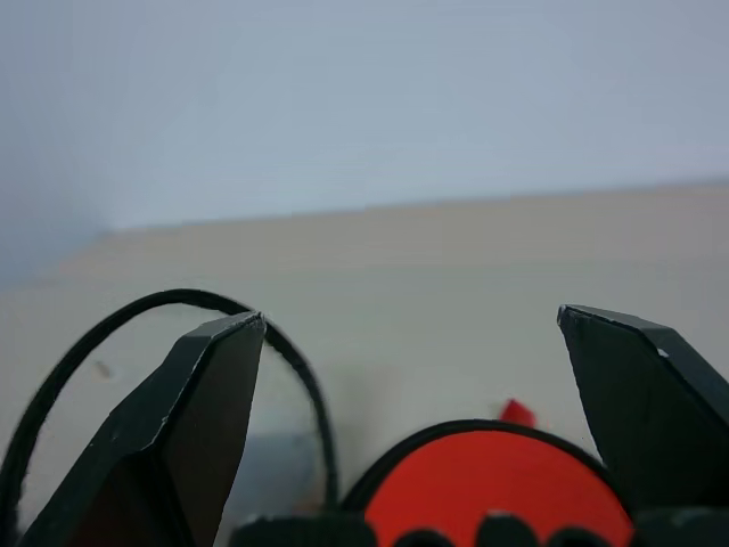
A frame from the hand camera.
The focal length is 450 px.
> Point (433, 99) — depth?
53.9 centimeters
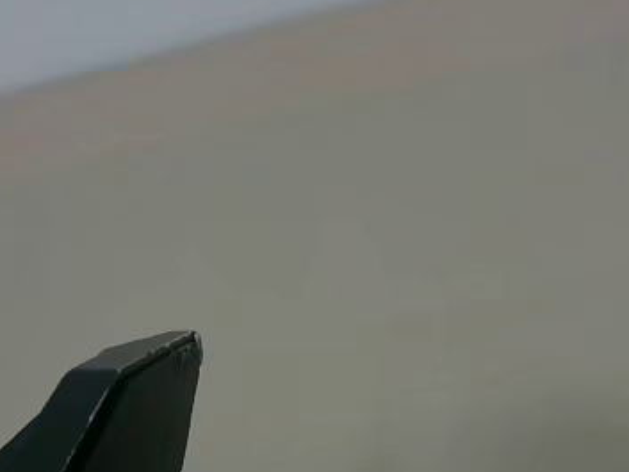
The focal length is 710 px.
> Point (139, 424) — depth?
7.8 centimeters
